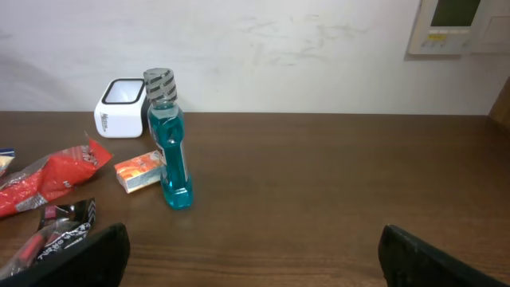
**Question:** Suppose the bottle near (165,115) gets bumped rightward in the photo. Does that move it toward the centre?
**Answer:** Yes.

**Question:** Looking at a transparency of this image from its reverse side, is the bottle near (165,115) to the left or right?
**Answer:** Right.

